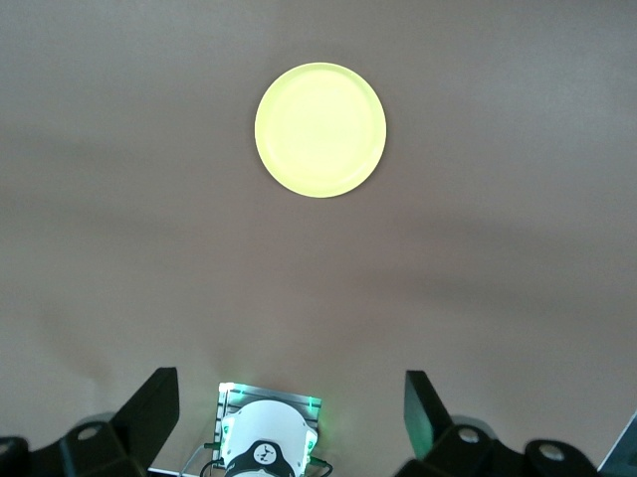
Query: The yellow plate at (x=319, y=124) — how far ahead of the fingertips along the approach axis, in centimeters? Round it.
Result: 41 centimeters along the approach axis.
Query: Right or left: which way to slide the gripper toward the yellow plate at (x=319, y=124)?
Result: That's right.
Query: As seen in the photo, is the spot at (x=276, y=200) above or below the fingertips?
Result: In the photo, the spot at (x=276, y=200) is above the fingertips.
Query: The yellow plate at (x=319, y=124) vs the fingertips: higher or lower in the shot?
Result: The yellow plate at (x=319, y=124) is higher in the shot.
